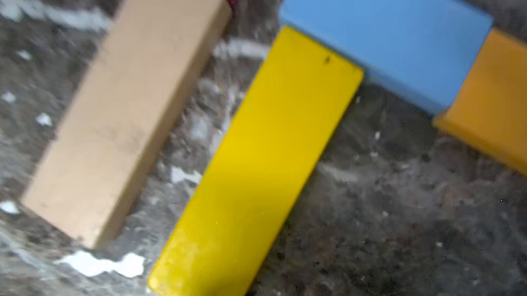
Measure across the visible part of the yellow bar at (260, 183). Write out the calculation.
True span ≈ 2.9 cm
Edge pixels: (213, 158), (294, 202)
Span in the image = sqrt((294 - 213)^2 + (202 - 158)^2) = 92 px
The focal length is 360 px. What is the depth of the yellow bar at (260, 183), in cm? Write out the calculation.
Depth = focal length * true span / span in the image = 360 * 2.9 / 92 = 11.3 cm
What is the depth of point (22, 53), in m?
0.137
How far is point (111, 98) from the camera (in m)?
0.119
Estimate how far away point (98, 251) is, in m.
0.134
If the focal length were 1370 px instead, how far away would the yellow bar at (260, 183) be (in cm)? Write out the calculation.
Depth = focal length * true span / span in the image = 1370 * 2.9 / 92 = 43.2 cm
